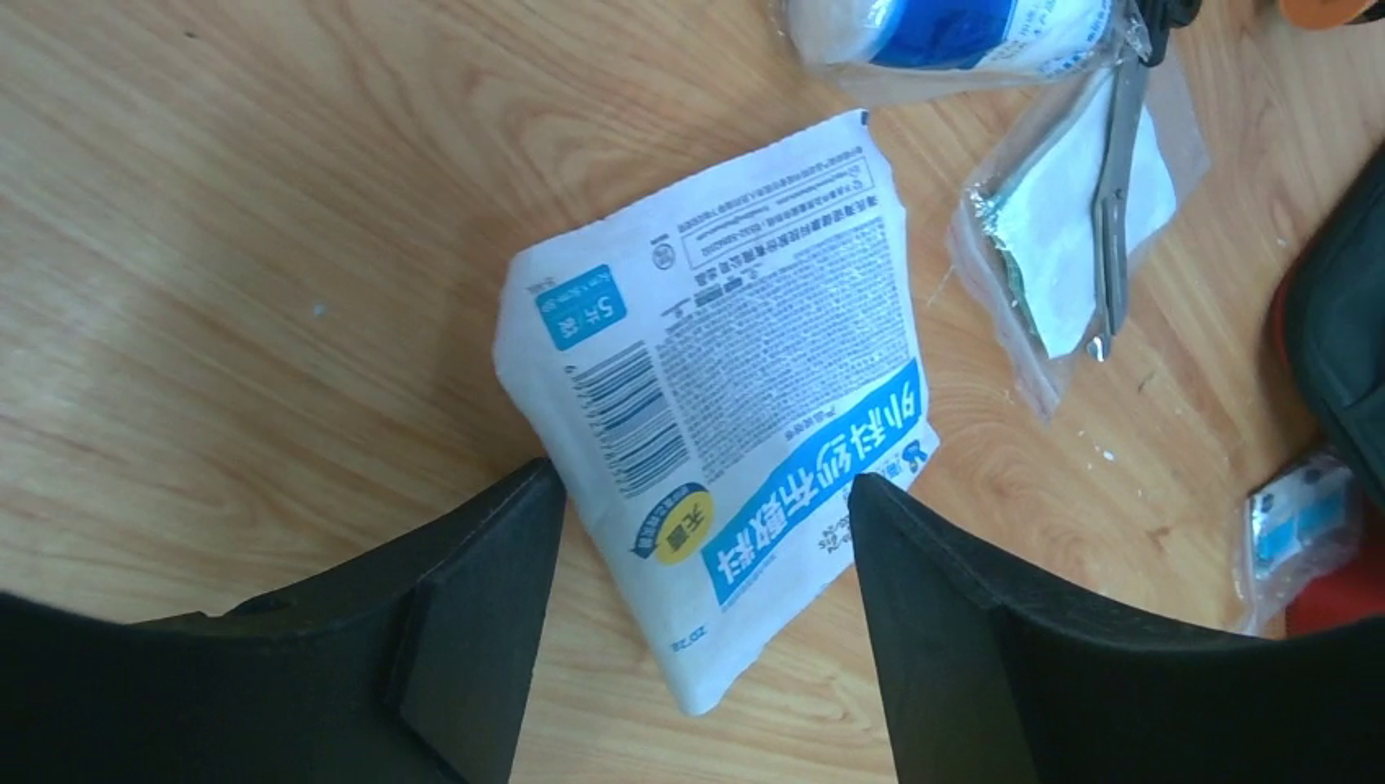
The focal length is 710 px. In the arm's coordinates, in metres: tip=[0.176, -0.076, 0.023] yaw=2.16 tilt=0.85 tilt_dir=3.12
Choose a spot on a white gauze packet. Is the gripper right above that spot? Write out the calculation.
White gauze packet: pixel (735, 410)
Where the gripper would land: (701, 486)
Error right in the picture ~ 0.010 m
Error up in the picture ~ 0.015 m
Picture right, in the arm's axes = (cos(yaw), sin(yaw)) = (cos(2.16), sin(2.16)) = (-0.556, 0.831)
Picture up, in the arm's axes = (-sin(yaw), cos(yaw)) = (-0.831, -0.556)
Move = error right * picture right + error up * picture up = 0.010 * (-0.556, 0.831) + 0.015 * (-0.831, -0.556) = (-0.018, 0.000) m
Goal = tip + move = (0.176, -0.076) + (-0.018, 0.000) = (0.158, -0.076) m
Distance to move = sqrt((-0.018)**2 + 0.000**2) = 0.018 m
Lined up (within 0.02 m)? 0.018 < 0.02, so yes
